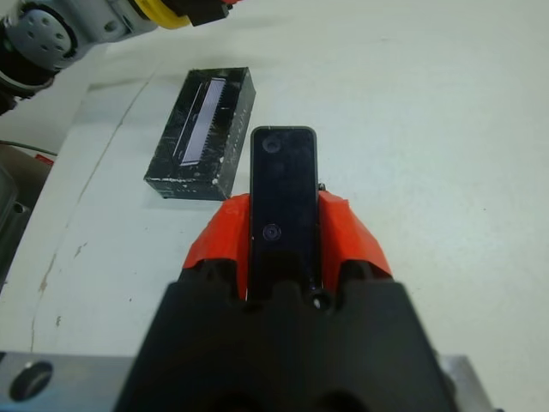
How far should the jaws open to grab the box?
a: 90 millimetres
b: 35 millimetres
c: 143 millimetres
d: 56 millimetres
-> d
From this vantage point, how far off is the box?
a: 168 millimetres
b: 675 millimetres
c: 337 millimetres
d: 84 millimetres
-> a
